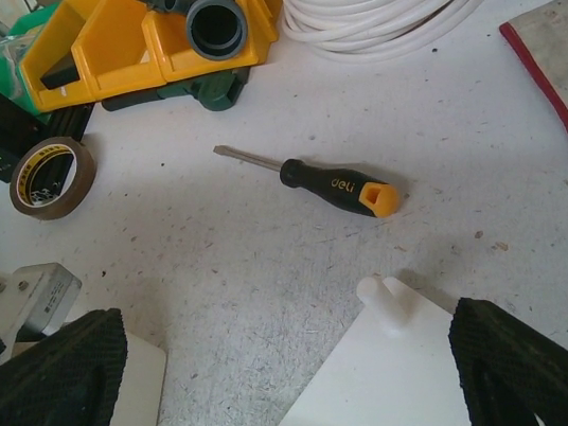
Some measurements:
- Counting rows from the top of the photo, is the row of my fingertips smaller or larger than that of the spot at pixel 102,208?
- larger
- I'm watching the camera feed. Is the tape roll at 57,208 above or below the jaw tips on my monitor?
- above
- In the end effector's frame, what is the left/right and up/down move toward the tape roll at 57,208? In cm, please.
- 25.1 centimeters to the left, 15.8 centimeters down
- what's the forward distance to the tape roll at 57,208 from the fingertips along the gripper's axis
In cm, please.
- 31.9 centimeters
